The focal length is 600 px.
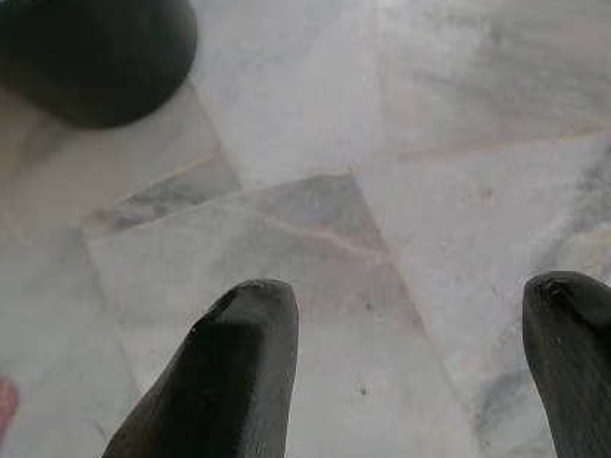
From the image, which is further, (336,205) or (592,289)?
(336,205)

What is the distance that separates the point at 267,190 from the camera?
714 millimetres

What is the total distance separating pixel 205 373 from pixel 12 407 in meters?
0.75

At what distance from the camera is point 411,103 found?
2.330 feet

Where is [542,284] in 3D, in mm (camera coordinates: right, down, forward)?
(38, 9, 92)

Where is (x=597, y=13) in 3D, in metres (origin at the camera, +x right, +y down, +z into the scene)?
(0.359, -0.265, 0.710)

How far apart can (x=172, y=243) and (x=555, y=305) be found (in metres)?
0.67

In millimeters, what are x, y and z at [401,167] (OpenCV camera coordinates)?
(113, -72, 694)

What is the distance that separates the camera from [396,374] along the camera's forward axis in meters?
0.64

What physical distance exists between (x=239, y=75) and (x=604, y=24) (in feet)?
1.49

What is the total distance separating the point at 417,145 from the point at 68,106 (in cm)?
41.0

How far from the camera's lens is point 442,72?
0.71 m

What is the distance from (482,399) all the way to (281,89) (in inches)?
16.99

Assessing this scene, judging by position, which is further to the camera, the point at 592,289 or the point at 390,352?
the point at 390,352

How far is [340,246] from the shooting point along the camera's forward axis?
0.68 meters

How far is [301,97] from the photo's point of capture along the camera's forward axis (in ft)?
2.41

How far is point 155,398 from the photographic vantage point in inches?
2.64

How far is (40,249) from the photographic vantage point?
0.76 meters

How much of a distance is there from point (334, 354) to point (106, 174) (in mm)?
363

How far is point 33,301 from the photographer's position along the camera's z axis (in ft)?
2.44

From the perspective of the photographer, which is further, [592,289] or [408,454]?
[408,454]
